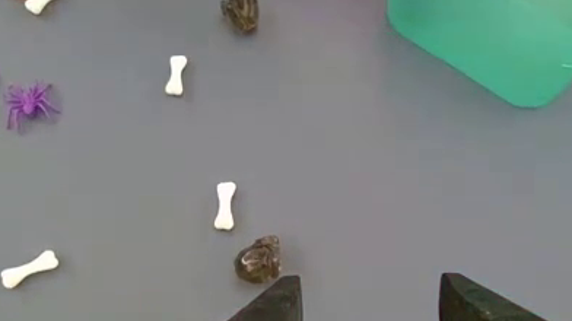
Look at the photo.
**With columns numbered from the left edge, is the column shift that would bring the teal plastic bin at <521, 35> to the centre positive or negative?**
negative

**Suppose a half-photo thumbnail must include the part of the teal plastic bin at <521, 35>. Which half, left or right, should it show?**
right

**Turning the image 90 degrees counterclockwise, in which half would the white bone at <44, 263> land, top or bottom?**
bottom

